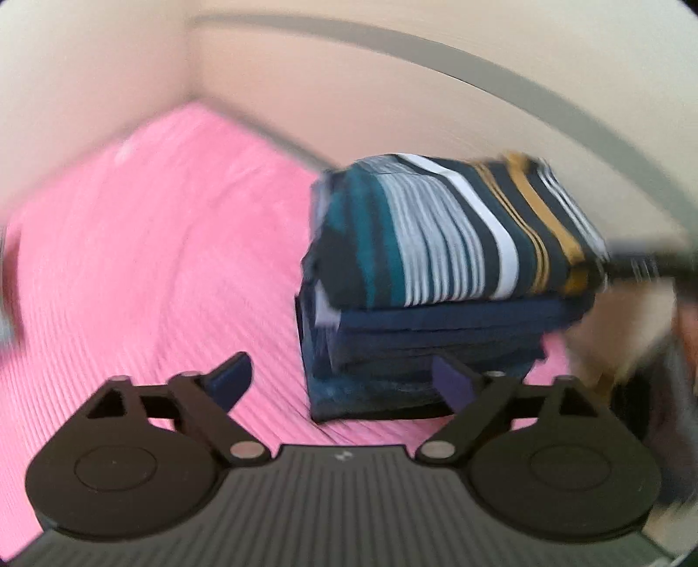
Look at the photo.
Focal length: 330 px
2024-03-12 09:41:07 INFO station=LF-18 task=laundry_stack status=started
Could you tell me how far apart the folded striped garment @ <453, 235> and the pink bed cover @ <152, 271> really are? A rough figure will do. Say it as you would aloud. five hundred forty-five millimetres
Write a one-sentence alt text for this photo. A black gripper faces a stack of folded dark clothes with a striped item on top, resting on a pink cover.
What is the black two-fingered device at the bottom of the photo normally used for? It is normally used for grasping and picking up objects.
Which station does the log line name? LF-18
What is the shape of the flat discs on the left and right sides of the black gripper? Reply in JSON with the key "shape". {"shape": "round"}
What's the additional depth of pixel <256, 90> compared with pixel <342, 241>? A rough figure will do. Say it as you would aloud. four hundred twenty-seven millimetres
